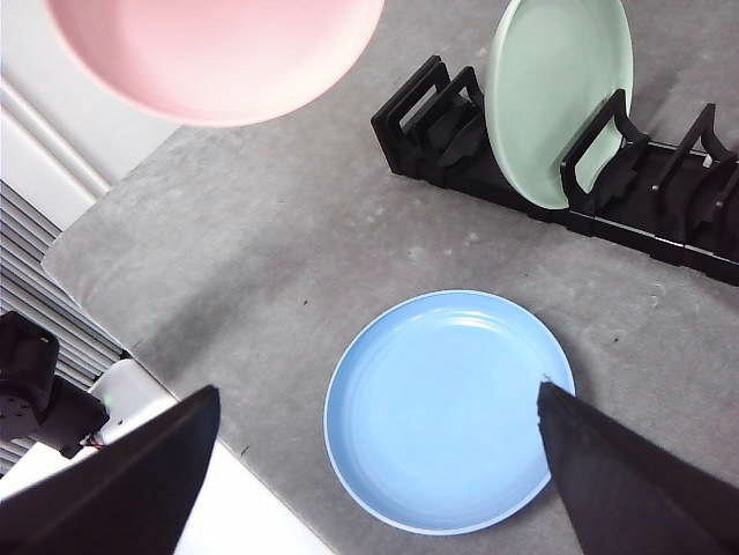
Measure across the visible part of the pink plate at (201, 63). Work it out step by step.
Physical size ≈ 16.0 cm
Opposite edges: (83, 63), (353, 63)
Size in pixels = 353 - 83 = 270 px
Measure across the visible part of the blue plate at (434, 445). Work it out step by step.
Physical size ≈ 19.8 cm
Opposite edges: (411, 531), (478, 293)
Size in pixels = sqrt((478 - 411)^2 + (531 - 293)^2) = 247 px
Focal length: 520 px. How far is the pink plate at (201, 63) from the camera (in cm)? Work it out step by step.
Depth = focal length * physical size / size in pixels = 520 * 16.0 / 270 = 30.8 cm
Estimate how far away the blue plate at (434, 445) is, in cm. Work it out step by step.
Depth = focal length * physical size / size in pixels = 520 * 19.8 / 247 = 41.7 cm
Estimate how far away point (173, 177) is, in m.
0.80
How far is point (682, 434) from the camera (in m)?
0.36
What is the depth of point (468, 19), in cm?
77.6
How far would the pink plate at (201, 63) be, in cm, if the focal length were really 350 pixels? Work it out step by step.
Depth = focal length * physical size / size in pixels = 350 * 16.0 / 270 = 20.7 cm
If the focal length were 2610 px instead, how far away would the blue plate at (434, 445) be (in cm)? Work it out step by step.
Depth = focal length * physical size / size in pixels = 2610 * 19.8 / 247 = 209.2 cm
